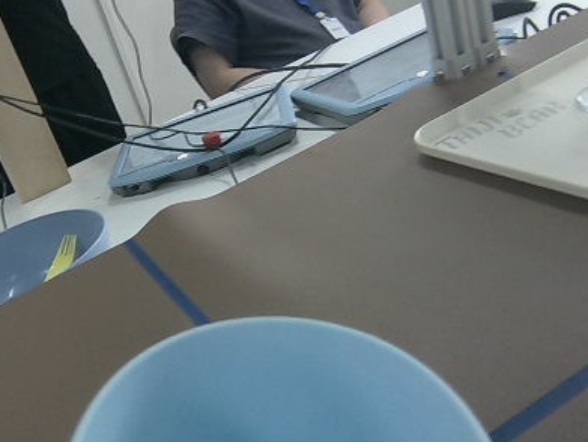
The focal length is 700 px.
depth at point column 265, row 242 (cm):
55.4
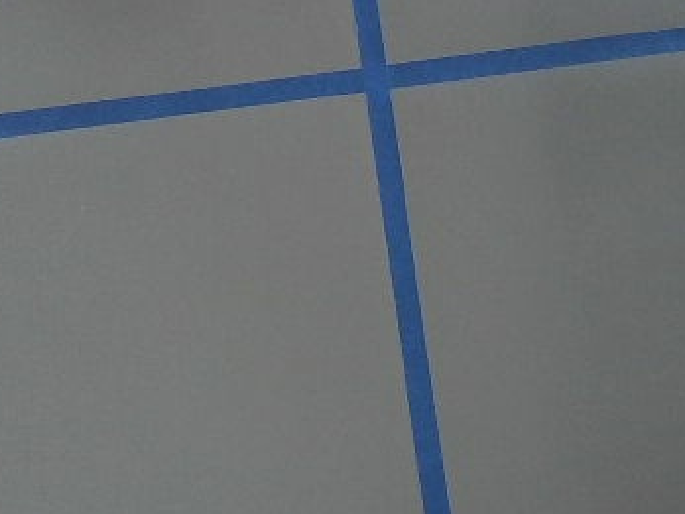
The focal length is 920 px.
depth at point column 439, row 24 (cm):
37.0
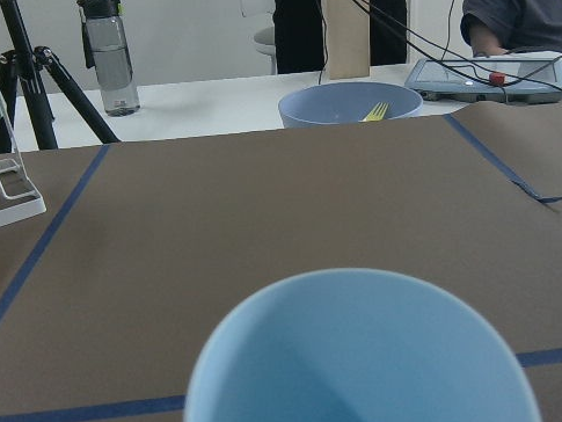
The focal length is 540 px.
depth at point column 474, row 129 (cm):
58.1
